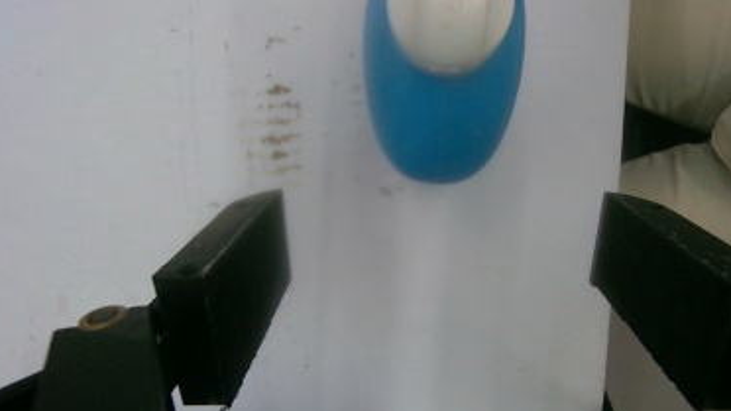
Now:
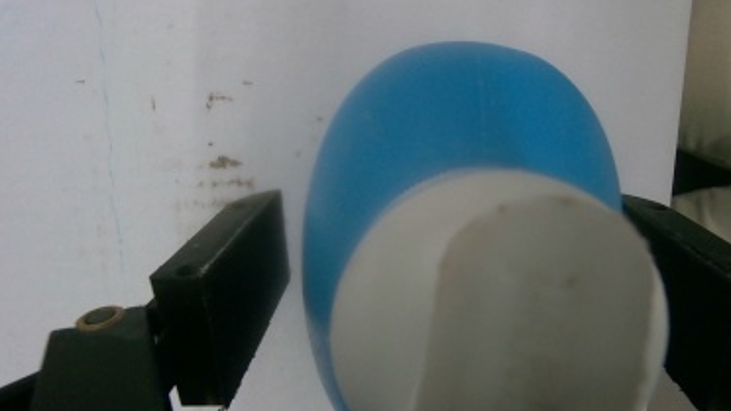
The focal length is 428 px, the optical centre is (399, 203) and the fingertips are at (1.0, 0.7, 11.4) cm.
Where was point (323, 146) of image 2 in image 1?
[354, 76]
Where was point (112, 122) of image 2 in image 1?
[195, 60]
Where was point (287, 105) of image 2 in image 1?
[327, 45]
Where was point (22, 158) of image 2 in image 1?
[126, 89]
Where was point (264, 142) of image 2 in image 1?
[308, 74]
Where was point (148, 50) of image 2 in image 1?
[224, 5]
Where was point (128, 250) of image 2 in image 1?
[204, 159]
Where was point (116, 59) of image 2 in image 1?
[200, 13]
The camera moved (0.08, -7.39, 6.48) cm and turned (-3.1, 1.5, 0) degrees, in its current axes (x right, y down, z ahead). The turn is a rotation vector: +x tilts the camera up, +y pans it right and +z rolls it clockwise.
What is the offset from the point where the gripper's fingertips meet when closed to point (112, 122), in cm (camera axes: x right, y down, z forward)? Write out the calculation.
Match in image 1: (195, 60)
Lens distortion: small
With the camera's turn undone = (195, 60) rotated by (3.1, -1.5, 0) degrees = (177, 32)
Disparity in y = 32 - 122 = -90 px
Pixels from centre = 32 - 203 = -171 px
Depth = (focal length * move down - pixels from centre * move ahead) / disparity = (428 * (-7.39) - (-171) * 6.48) / (-90) = (-3162.92 - (-1108.08)) / (-90) = -2054.84 / (-90) = 22.8 cm
Right of the camera = (x - centre x) * depth / focal length = (112 - 399) * 22.8 / 428 = -15.3 cm
Down from the camera = (y - centre y) * depth / focal length = (122 - 203) * 22.8 / 428 = -4.3 cm
From the fingertips = (right, down, depth) - fingertips = (-15.3, -4.3, 22.8) - (1.0, 0.7, 11.4) = (-16.3, -5.0, 11.4) cm
If I closed now, would that point be between the fingertips? no
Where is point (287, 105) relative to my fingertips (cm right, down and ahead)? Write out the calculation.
Match in image 1: (327, 45)
Lens distortion: small
With the camera's turn undone = (327, 45) rotated by (3.1, -1.5, 0) degrees = (314, 17)
Disparity in y = 17 - 105 = -88 px
Pixels from centre = 17 - 203 = -186 px
Depth = (focal length * move down - pixels from centre * move ahead) / disparity = (428 * (-7.39) - (-186) * 6.48) / (-88) = (-3162.92 - (-1205.28)) / (-88) = -1957.64 / (-88) = 22.2 cm
Right of the camera = (x - centre x) * depth / focal length = (287 - 399) * 22.2 / 428 = -5.8 cm
Down from the camera = (y - centre y) * depth / focal length = (105 - 203) * 22.2 / 428 = -5.1 cm
From the fingertips = (right, down, depth) - fingertips = (-5.8, -5.1, 22.2) - (1.0, 0.7, 11.4) = (-6.8, -5.8, 10.8) cm
If I closed now, would that point be between the fingertips? no
